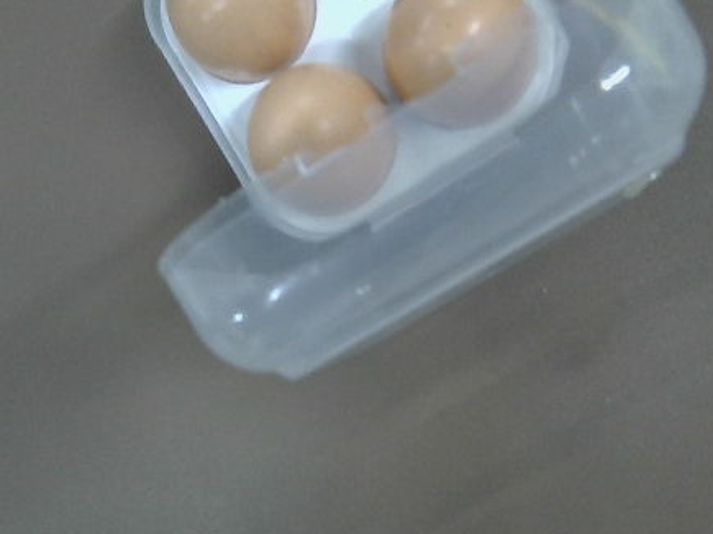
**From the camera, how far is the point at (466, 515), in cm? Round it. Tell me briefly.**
The distance between the lens and the point at (466, 515) is 26cm.

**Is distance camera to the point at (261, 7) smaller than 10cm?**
no

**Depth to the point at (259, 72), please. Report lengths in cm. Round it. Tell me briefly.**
The camera is separated from the point at (259, 72) by 22cm.

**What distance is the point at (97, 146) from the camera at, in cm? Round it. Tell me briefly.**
From where the picture was taken, the point at (97, 146) is about 27cm away.

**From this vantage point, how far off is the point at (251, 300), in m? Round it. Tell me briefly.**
The camera sees the point at (251, 300) at a depth of 0.14m.

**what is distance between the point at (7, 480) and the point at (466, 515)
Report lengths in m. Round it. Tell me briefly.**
The direct distance between the point at (7, 480) and the point at (466, 515) works out to 0.17m.

